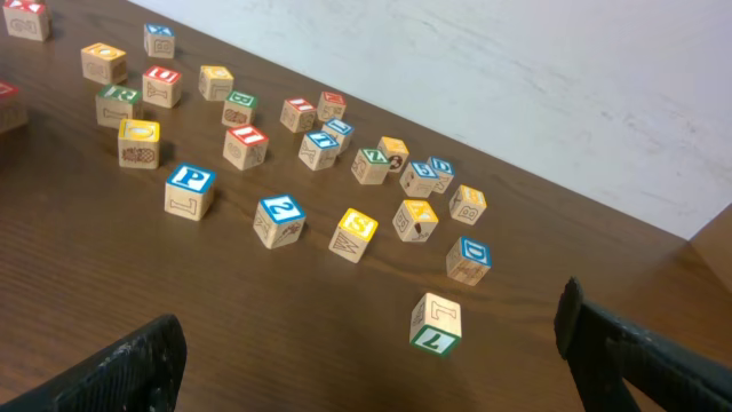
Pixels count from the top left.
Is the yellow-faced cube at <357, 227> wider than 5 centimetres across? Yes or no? No
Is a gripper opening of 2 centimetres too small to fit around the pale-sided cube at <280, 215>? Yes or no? Yes
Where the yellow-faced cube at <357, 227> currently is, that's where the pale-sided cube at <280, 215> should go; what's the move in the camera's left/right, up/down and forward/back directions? Right 6.1 centimetres; down 1.0 centimetres; forward 2.3 centimetres
